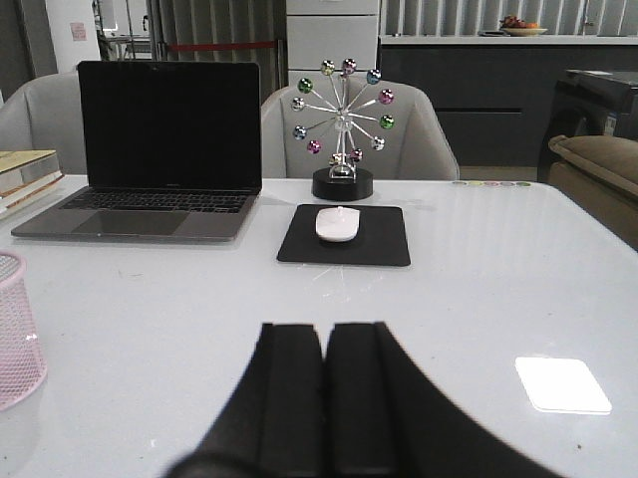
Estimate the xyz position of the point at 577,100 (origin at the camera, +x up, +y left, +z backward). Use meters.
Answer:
(0.489, -1.002, -1.897)

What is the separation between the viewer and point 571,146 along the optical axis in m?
1.517

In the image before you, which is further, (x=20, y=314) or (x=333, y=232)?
(x=333, y=232)

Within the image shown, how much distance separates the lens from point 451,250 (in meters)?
0.621

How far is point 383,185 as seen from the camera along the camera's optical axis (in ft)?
2.853

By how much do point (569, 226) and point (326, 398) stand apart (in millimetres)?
693

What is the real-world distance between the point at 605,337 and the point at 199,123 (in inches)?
25.05

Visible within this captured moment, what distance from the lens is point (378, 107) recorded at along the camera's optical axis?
3.322 feet

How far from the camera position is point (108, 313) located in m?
0.492

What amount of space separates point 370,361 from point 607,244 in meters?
0.643

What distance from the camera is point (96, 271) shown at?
0.573 meters

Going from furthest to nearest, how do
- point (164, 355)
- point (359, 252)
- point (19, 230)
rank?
point (19, 230)
point (359, 252)
point (164, 355)

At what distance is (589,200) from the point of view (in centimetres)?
137.6

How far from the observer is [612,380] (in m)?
0.395

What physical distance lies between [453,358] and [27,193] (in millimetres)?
680

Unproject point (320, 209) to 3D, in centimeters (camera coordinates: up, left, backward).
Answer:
(2.8, -0.7, -75.9)

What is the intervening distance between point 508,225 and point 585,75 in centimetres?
152.2

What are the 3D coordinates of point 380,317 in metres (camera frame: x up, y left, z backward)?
(-0.088, -0.063, -0.482)

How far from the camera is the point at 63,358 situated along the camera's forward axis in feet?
1.396

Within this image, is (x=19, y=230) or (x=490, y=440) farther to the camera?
(x=19, y=230)

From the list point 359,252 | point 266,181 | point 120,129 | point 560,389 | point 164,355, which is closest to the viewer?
point 560,389

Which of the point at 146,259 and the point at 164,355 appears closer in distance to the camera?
the point at 164,355

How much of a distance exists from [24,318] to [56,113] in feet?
3.164
